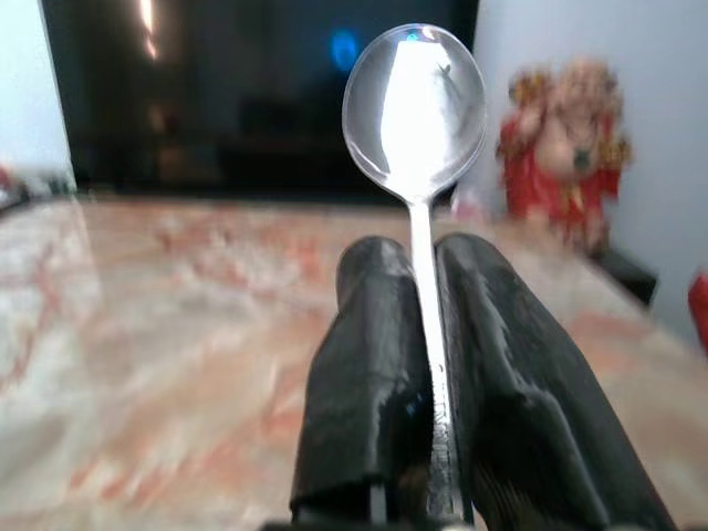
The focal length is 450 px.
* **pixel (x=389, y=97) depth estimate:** 12.3 cm
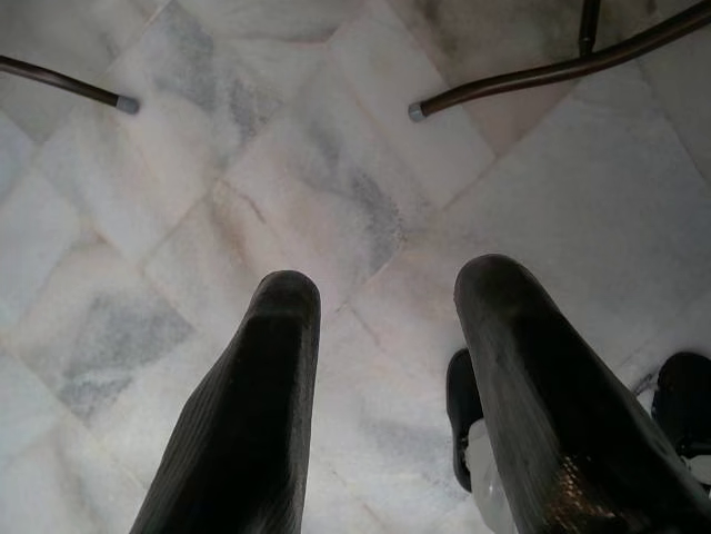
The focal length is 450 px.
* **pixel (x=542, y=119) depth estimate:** 64.6 cm
